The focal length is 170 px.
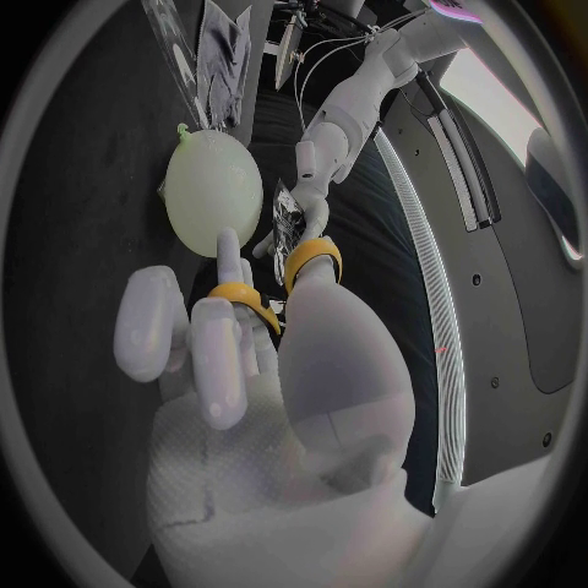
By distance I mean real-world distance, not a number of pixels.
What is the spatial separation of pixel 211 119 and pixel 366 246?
1.15 metres

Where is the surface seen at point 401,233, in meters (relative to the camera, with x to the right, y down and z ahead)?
(1.120, -0.480, 1.397)

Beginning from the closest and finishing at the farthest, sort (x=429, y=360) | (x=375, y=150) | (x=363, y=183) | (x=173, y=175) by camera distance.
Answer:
(x=173, y=175) < (x=429, y=360) < (x=363, y=183) < (x=375, y=150)

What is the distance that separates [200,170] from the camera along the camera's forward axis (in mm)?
163

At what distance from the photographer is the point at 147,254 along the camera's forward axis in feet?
0.64

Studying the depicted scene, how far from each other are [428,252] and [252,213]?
5.731ft

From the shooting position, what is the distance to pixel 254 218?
0.809 feet

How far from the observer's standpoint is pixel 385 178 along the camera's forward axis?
5.566ft

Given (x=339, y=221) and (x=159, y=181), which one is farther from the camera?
(x=339, y=221)

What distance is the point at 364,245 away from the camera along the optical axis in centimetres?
112.7

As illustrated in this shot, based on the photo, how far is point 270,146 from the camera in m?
1.17

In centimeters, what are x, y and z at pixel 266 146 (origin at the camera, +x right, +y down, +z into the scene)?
(-19.1, -97.3, 115.9)

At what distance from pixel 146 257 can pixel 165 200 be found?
0.08 metres

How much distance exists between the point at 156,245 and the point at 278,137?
1489 millimetres

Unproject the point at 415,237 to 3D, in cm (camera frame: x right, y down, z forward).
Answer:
(132.8, -47.1, 140.1)

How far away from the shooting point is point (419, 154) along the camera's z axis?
130.0 centimetres

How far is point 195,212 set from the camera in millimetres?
183

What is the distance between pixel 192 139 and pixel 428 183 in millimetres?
2060

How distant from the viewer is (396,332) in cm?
100.0

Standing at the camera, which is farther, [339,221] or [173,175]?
[339,221]

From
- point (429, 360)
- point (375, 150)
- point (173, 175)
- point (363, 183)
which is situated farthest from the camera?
point (375, 150)

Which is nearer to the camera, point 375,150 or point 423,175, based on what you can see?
point 423,175

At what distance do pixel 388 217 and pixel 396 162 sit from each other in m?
0.93
